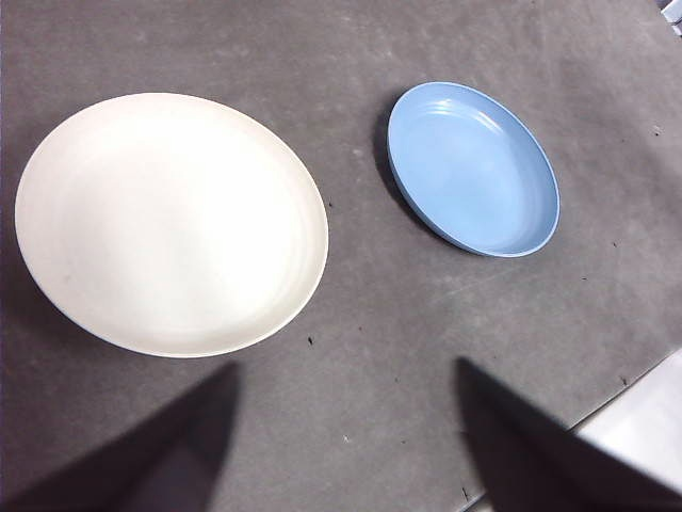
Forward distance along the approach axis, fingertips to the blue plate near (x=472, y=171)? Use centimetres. 39.5 centimetres
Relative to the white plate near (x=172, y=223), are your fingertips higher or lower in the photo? Lower
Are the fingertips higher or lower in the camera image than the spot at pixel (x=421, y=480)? Higher
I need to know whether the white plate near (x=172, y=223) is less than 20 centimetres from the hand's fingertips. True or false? False
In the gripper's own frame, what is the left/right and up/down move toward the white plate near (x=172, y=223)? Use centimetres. Left by 12.8 centimetres / down by 2.9 centimetres
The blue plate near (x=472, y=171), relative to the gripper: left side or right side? Right
